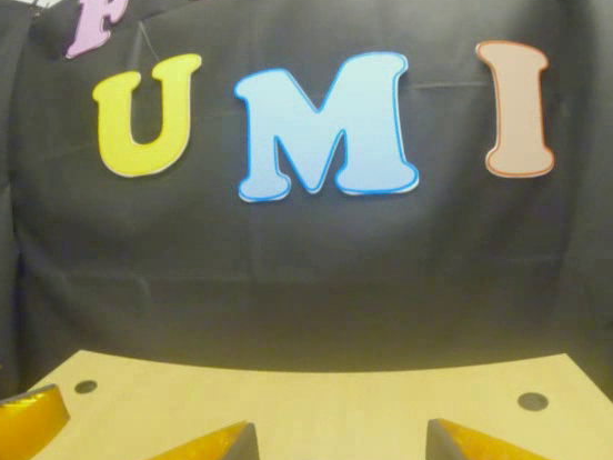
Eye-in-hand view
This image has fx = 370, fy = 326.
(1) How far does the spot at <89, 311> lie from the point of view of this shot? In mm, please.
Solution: 811 mm.
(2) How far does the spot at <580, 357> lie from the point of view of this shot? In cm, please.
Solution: 63.6 cm.
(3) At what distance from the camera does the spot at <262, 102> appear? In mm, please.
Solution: 685 mm.
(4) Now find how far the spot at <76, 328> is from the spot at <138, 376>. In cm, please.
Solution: 31.2 cm.
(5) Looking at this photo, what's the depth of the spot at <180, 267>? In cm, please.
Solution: 77.9 cm.
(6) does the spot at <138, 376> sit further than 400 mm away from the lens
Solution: Yes.
